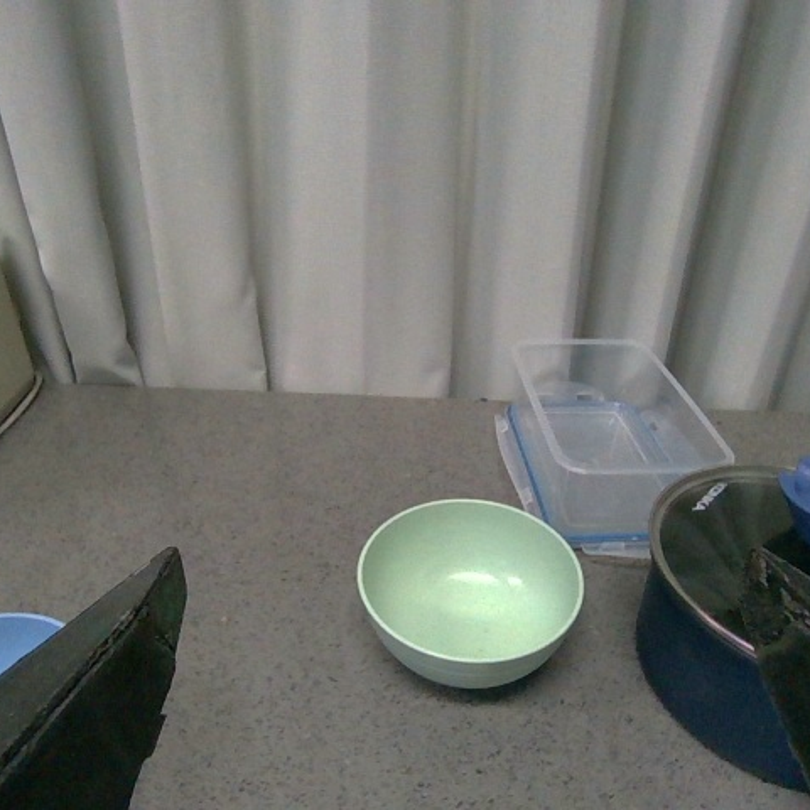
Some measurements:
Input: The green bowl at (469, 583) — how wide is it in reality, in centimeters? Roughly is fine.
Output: 13 cm
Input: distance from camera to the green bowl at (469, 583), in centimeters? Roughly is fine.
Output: 46 cm
